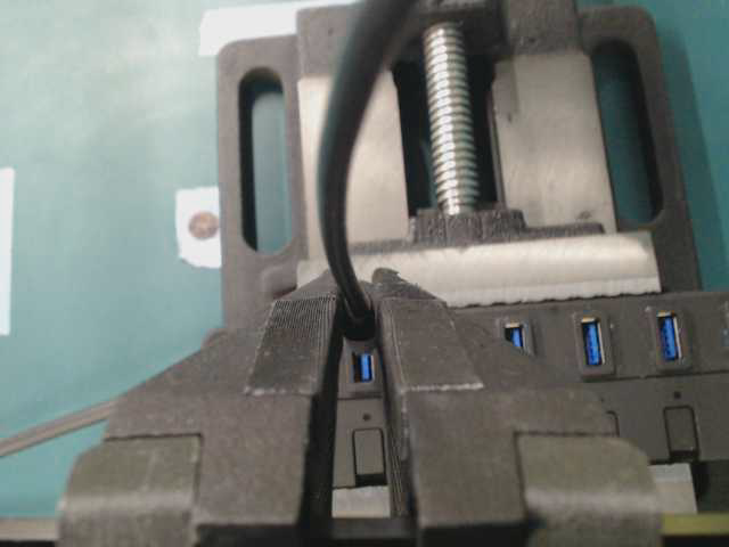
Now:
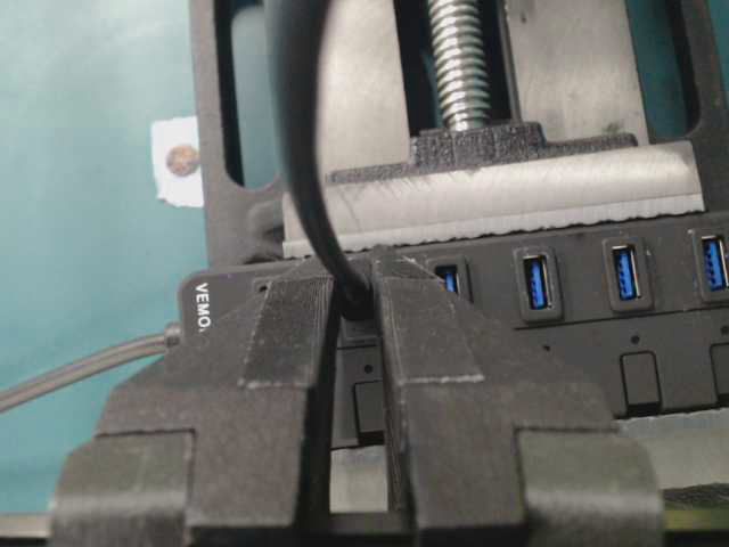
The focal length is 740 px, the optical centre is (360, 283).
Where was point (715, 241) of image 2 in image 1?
[670, 318]
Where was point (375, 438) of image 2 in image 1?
[370, 479]
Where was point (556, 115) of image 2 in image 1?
[536, 204]
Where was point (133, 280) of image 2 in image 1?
[152, 332]
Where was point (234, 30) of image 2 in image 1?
[254, 113]
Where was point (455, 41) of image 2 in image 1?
[450, 137]
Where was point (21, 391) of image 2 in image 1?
[50, 428]
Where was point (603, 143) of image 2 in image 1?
[575, 229]
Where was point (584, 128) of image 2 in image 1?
[560, 215]
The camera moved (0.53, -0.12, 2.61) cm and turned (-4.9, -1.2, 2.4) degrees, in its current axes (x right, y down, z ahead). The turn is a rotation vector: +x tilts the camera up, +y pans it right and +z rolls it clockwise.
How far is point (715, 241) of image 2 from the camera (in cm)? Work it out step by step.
In image 1: (670, 318)
Lens distortion: small
Without the rotation = (670, 318) rotated by (4.9, 1.2, -2.4) degrees = (688, 241)
Disparity in x = 688 - 715 = -27 px
Pixels from centre = 688 - 360 = 328 px
Depth = (focal length * move right - pixels from centre * move ahead) / disparity = (740 * 0.53 - 328 * 2.61) / (-27) = (392.2 - 856.08) / (-27) = -463.88 / (-27) = 17.2 cm
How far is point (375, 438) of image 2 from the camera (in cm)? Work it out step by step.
In image 1: (370, 479)
Lens distortion: small
Without the rotation = (370, 479) rotated by (4.9, 1.2, -2.4) degrees = (392, 412)
Disparity in y = 412 - 438 = -26 px
Pixels from centre = 412 - 283 = 129 px
Depth = (focal length * move down - pixels from centre * move ahead) / disparity = (740 * (-0.12) - 129 * 2.61) / (-26) = (-88.8 - 336.69) / (-26) = -425.49 / (-26) = 16.4 cm
